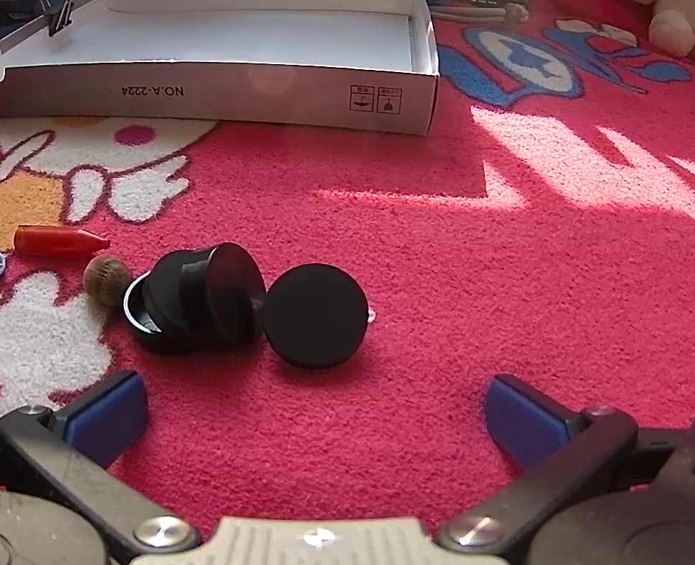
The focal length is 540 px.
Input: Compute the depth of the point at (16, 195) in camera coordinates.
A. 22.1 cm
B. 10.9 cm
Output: A
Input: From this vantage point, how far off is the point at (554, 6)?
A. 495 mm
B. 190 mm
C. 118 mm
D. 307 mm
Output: A
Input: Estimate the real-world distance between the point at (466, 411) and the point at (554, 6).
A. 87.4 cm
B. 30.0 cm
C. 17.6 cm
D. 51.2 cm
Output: D
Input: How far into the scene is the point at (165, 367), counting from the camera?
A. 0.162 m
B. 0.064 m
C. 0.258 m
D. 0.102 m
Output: A
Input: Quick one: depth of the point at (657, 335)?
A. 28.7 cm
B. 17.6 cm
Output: B
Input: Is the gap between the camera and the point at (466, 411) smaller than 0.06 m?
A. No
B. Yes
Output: A
